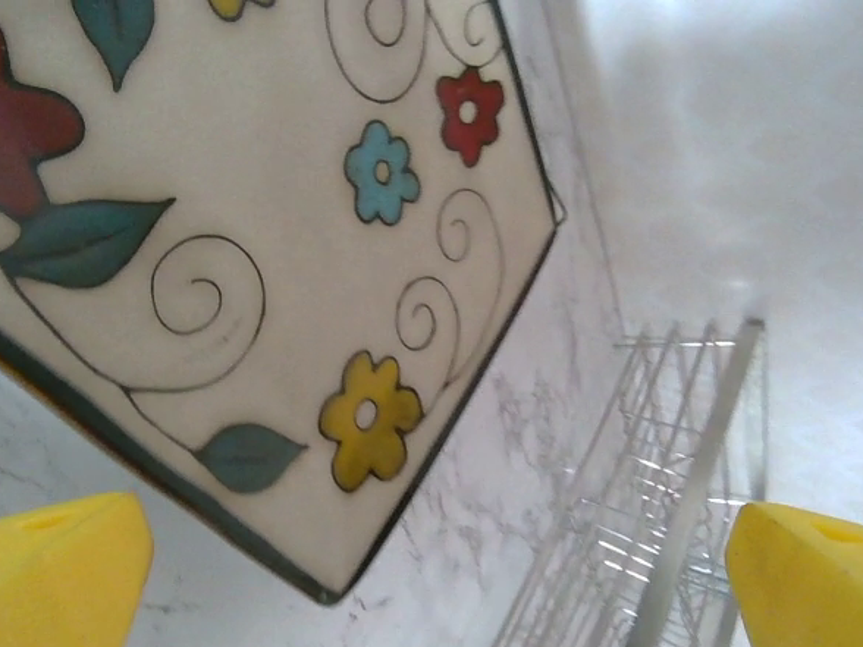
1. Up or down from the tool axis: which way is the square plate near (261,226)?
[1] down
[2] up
2
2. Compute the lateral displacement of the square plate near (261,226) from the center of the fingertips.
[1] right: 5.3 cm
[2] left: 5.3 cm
2
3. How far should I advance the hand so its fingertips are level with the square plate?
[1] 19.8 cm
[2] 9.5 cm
2
